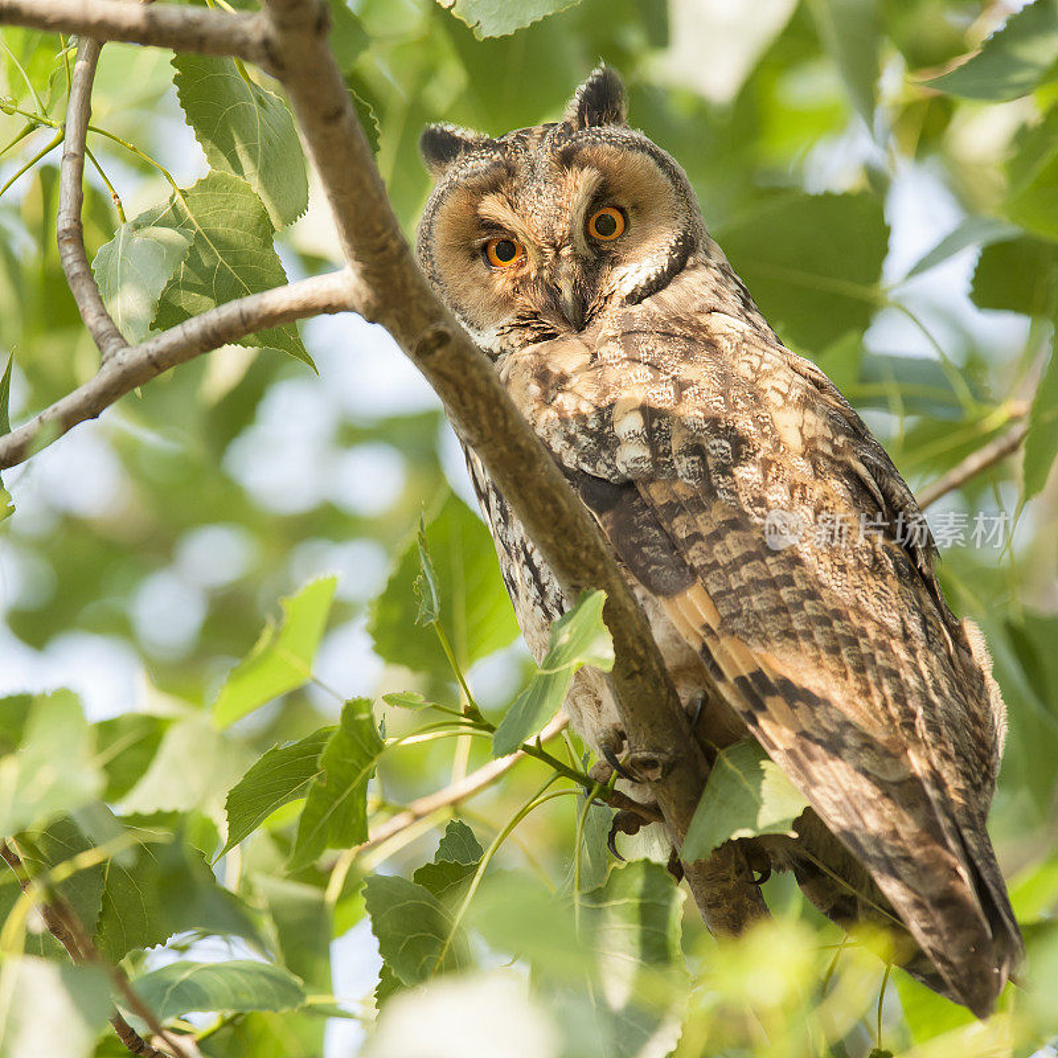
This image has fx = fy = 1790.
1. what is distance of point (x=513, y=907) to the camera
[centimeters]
40.0 centimetres
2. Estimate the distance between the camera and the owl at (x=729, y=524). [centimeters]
57.2 centimetres
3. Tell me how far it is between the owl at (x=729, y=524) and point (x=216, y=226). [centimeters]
18.6 centimetres
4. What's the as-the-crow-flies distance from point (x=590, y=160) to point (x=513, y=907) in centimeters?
38.6 centimetres
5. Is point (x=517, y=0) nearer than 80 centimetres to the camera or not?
yep
